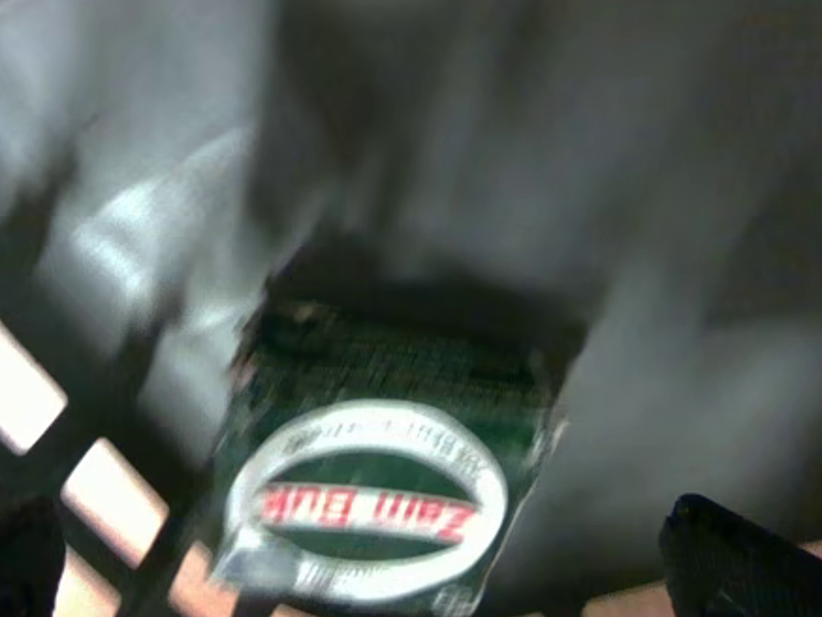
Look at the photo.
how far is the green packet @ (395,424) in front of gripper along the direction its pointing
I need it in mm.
19 mm
